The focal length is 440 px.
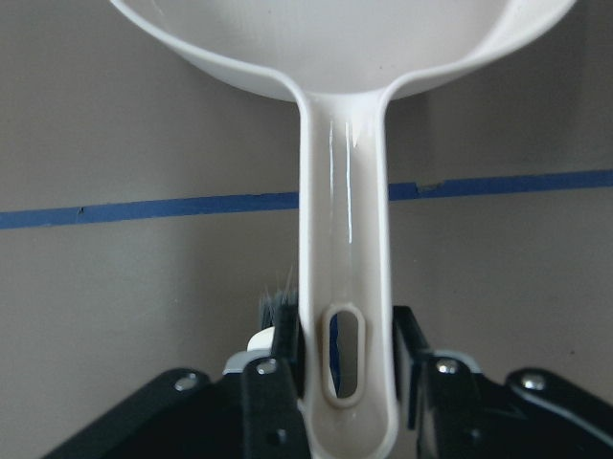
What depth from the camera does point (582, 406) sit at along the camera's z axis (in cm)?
9.5

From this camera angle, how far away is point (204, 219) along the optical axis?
0.831 ft

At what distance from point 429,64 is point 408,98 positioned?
2.2 centimetres

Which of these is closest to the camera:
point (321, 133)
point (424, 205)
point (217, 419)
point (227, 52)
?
point (217, 419)

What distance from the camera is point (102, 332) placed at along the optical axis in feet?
0.846

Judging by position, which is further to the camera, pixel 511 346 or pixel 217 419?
pixel 511 346

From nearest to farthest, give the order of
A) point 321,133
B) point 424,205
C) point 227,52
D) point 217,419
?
point 217,419, point 321,133, point 227,52, point 424,205

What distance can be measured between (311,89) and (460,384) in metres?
0.182

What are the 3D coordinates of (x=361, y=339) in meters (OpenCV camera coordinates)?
(0.017, 0.038, 0.149)

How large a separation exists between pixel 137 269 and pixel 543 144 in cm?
24.4

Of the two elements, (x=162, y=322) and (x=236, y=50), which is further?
(x=162, y=322)

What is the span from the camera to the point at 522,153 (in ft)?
0.836

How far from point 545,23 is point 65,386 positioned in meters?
0.317

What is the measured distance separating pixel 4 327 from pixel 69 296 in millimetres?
43

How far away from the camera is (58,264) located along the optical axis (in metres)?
0.254

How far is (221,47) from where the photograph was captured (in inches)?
9.16

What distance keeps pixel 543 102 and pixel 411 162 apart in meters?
0.083

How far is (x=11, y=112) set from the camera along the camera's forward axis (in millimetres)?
245

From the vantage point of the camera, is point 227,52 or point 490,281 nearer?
point 227,52

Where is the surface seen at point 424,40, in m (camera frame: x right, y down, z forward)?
(0.061, -0.101, 0.238)

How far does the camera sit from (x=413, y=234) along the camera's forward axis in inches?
10.12

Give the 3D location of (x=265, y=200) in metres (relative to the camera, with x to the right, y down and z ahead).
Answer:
(-0.026, -0.016, 0.253)

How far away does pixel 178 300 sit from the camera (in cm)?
25.7
